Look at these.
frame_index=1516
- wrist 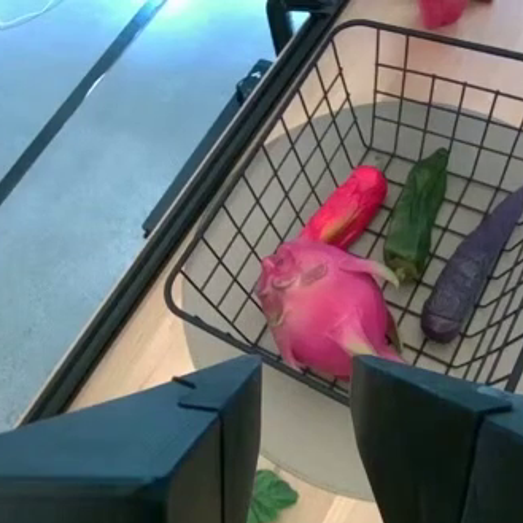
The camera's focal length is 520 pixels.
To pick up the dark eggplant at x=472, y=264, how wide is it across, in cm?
3.3cm
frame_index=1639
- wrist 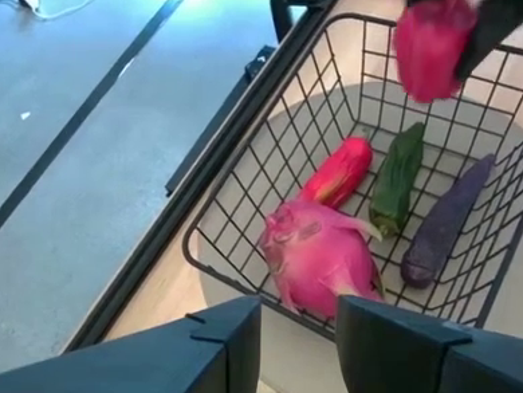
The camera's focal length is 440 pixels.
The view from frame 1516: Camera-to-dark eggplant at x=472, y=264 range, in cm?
40.6cm
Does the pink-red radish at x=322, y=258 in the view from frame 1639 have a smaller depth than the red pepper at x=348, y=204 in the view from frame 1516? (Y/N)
Y
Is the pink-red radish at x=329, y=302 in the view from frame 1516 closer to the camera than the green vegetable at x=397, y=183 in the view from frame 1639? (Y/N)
Y
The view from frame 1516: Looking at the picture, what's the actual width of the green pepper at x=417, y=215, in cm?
3.6cm
